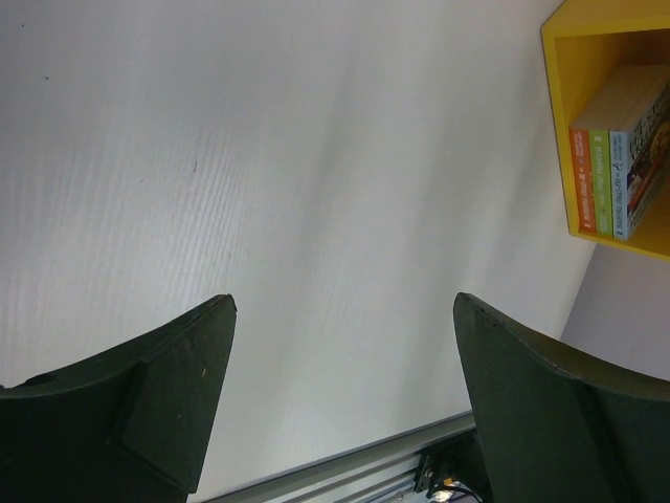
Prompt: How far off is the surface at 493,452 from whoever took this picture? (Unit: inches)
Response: It's roughly 4.3 in from the lens.

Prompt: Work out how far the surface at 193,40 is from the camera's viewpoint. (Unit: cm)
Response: Maybe 23.5 cm.

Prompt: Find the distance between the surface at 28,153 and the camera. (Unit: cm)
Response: Estimated at 20.5 cm.

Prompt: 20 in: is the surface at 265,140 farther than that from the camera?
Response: No

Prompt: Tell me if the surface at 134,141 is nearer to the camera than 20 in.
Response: Yes

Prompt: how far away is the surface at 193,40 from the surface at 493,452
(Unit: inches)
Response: Estimated: 9.9 in.

